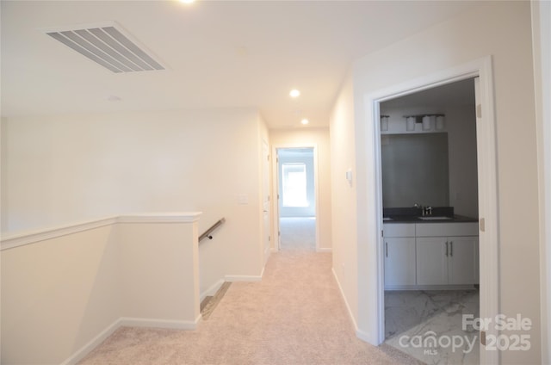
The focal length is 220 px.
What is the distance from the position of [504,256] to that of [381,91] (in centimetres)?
141

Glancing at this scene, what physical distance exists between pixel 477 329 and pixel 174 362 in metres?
2.79

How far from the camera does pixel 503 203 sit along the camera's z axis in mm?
1271

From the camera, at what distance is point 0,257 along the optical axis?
138cm

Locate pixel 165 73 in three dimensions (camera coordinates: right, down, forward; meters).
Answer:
(-1.14, -1.13, 2.25)

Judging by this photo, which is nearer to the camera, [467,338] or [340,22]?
[340,22]

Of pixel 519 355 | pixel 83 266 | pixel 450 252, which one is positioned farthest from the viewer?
pixel 450 252

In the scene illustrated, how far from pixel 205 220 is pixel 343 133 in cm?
239

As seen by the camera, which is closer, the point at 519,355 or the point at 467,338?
the point at 519,355

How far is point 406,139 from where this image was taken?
3.40 m

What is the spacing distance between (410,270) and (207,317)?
2585 millimetres

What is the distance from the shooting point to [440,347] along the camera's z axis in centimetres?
188

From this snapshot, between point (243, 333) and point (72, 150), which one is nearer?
point (243, 333)

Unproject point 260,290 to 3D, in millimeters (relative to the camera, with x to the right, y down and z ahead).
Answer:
(-208, 1488, 2984)

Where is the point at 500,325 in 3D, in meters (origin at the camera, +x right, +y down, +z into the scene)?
(1.34, 0.85, 1.29)

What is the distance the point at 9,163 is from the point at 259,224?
165 inches

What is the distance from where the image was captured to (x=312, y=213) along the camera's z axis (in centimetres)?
943

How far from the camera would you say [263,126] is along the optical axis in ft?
12.6

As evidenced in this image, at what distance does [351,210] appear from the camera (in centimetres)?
222

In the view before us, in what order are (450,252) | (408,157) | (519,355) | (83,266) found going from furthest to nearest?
(408,157)
(450,252)
(83,266)
(519,355)

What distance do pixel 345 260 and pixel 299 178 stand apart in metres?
7.15

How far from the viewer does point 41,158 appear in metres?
3.50

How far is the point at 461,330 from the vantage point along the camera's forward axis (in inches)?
82.6
